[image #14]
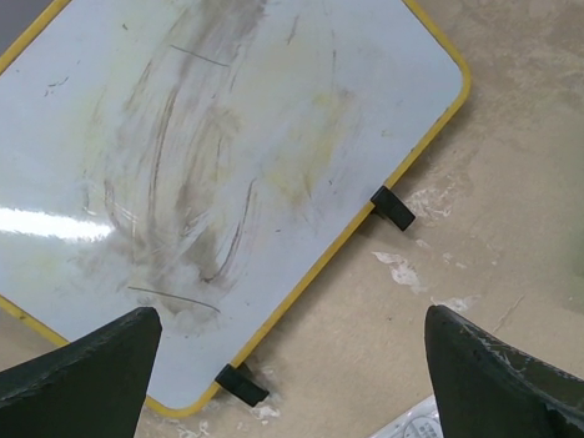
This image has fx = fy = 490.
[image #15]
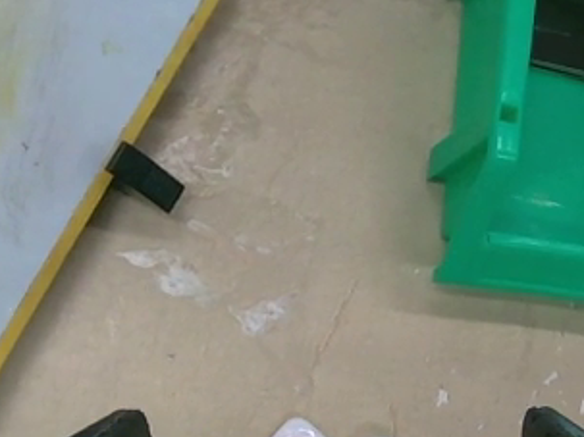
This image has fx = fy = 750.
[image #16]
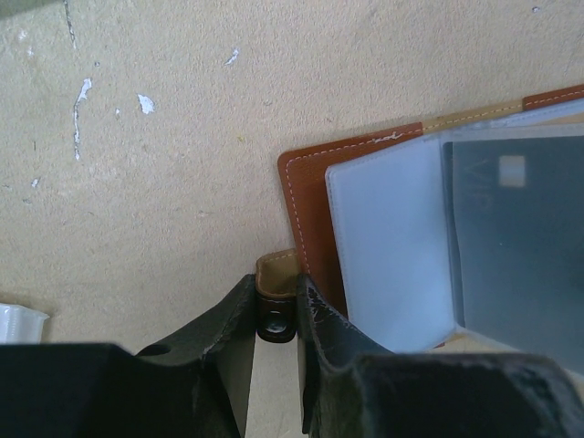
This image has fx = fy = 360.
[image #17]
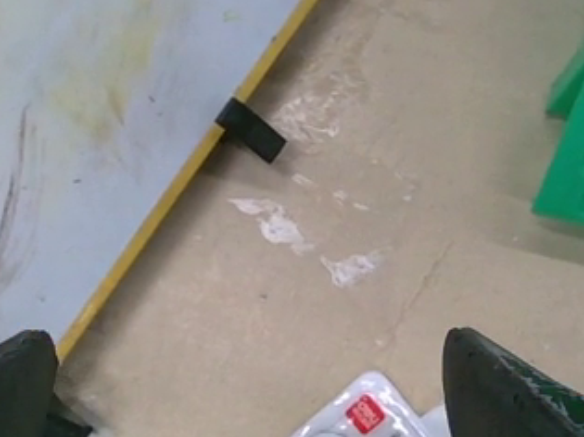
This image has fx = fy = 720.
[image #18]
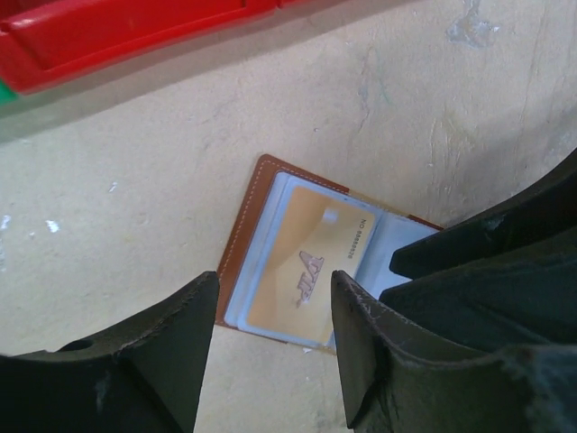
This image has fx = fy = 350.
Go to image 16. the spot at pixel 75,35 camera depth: 124 mm
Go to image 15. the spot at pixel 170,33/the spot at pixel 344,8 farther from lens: the spot at pixel 344,8
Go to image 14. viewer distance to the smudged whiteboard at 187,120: 286 mm
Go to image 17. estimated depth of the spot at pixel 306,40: 340 mm
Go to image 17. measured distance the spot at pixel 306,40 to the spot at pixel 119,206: 119 mm
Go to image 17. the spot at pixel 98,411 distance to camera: 315 mm
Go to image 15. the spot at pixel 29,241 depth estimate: 278 mm
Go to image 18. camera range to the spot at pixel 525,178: 245 mm
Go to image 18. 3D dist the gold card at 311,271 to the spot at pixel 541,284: 117 mm
